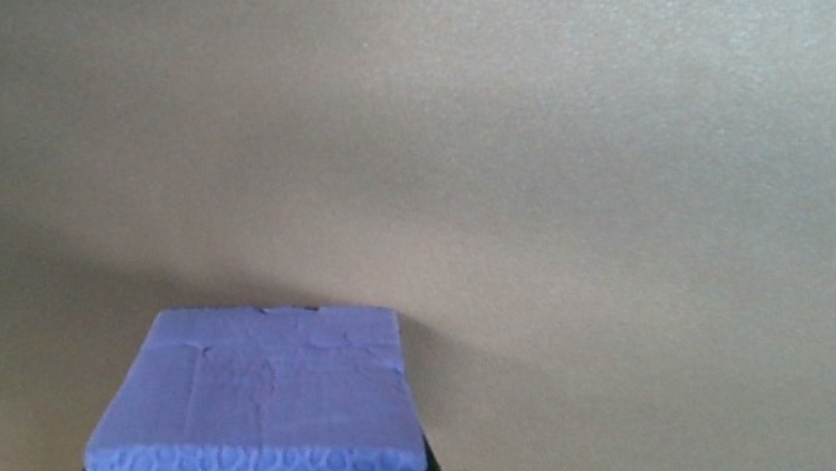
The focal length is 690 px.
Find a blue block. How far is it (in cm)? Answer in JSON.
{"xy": [259, 459], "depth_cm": 11.0}
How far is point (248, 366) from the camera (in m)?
0.136
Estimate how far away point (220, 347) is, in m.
0.145
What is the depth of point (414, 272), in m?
0.165
